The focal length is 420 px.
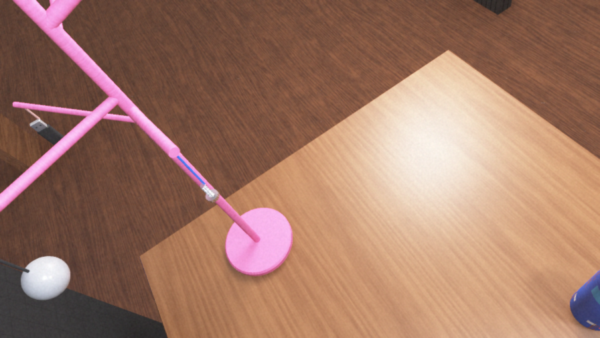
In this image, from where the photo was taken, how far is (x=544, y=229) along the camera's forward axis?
2.002 ft

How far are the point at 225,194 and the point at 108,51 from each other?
1328 millimetres

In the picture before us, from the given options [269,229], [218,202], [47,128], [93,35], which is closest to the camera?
[47,128]

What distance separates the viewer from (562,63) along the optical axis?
1.528m

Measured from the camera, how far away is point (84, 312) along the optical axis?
0.759 metres

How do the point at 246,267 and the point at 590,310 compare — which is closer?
the point at 590,310

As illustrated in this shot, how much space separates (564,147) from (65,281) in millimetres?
712

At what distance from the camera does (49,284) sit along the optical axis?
0.375 m

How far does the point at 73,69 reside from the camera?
2380mm

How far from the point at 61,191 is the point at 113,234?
0.422 m

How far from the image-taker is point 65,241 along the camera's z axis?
1.746 m

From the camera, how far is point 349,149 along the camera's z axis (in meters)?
0.773

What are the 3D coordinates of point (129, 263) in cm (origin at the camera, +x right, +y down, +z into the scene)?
(-65.7, 36.2, 160.1)

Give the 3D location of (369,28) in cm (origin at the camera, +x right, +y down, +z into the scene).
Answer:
(31.6, -63.9, 189.4)

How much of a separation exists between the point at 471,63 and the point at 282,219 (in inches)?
49.76

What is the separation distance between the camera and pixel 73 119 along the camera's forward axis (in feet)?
7.048

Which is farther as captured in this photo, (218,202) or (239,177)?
(239,177)

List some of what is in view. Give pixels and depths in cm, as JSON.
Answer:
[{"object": "USB stick", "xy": [47, 131], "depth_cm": 48.0}, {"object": "bolt", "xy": [210, 194], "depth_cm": 43.6}, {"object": "ball", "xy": [45, 277], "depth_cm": 37.4}]
